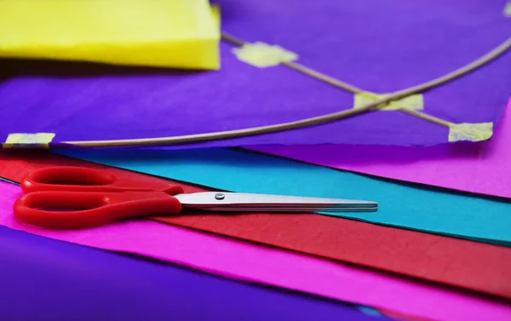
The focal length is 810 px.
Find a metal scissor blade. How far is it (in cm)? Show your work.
Position in the image: (270, 203)
Edges: (176, 197), (377, 207)
Apparent size = √((377 - 176)² + (207 - 197)²) = 201 px
Actual size ≈ 9.7 cm
Depth = focal length · actual size / apparent size = 810 · 9.7 / 201 = 39.1 cm
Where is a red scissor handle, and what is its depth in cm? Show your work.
Position in the image: (92, 207)
Edges: (15, 212), (179, 202)
Apparent size = √((179 - 15)² + (212 - 202)²) = 164 px
Actual size ≈ 7.8 cm
Depth = focal length · actual size / apparent size = 810 · 7.8 / 164 = 38.5 cm
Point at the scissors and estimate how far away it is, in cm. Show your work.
Position in the image: (139, 199)
Edges: (21, 197), (376, 204)
Apparent size = √((376 - 21)² + (204 - 197)²) = 355 px
Actual size ≈ 17.1 cm
Depth = focal length · actual size / apparent size = 810 · 17.1 / 355 = 39.0 cm
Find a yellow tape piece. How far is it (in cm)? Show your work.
Position in the image: (392, 105)
Edges: (353, 100), (423, 103)
Apparent size = √((423 - 353)² + (103 - 100)²) = 70 px
Actual size ≈ 4.0 cm
Depth = focal length · actual size / apparent size = 810 · 4.0 / 70 = 46.3 cm
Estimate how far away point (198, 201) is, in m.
0.39
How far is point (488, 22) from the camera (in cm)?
54.6
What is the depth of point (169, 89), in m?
0.48
